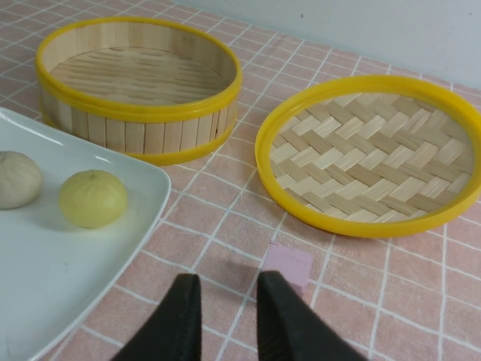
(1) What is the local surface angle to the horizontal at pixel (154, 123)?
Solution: around 90°
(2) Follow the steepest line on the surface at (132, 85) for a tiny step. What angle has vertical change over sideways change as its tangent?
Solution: around 1°
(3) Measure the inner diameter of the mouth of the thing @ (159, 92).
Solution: around 21.6 centimetres
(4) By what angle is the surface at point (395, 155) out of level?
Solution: around 25°
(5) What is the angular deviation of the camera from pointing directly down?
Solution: around 51°
